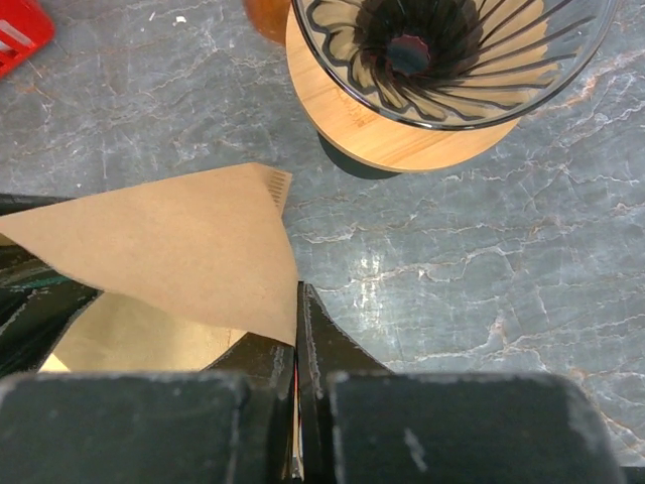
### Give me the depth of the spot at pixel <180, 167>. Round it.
Measured from the camera, the spot at pixel <180, 167> is 34 cm away.

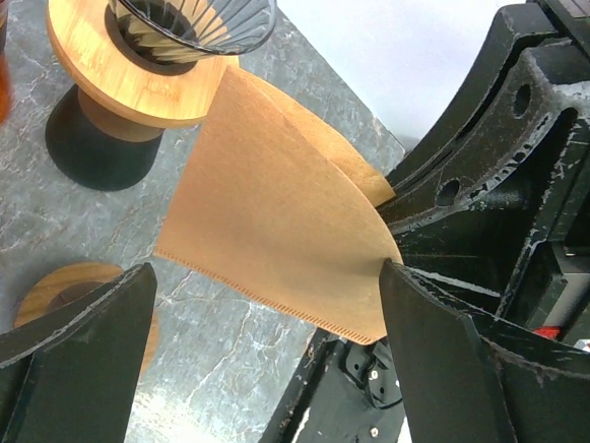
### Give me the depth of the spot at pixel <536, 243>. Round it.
Measured from the camera, the spot at pixel <536, 243> is 13 cm away.

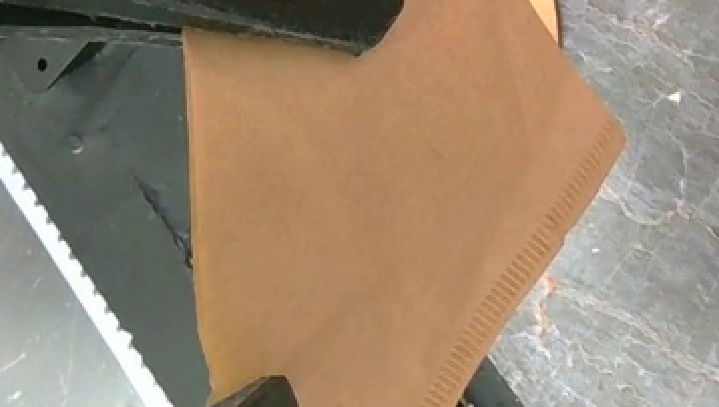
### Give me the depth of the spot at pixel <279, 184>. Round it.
Measured from the camera, the spot at pixel <279, 184> is 15 cm away.

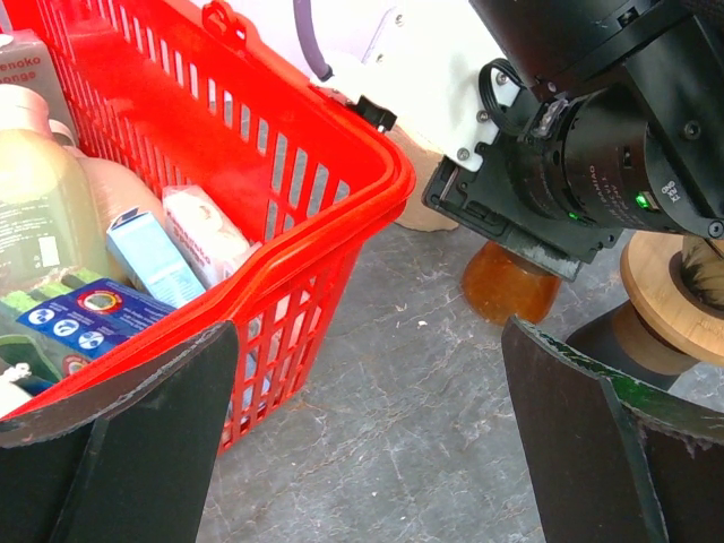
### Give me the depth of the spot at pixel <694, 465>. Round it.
Measured from the camera, the spot at pixel <694, 465> is 6 cm away.

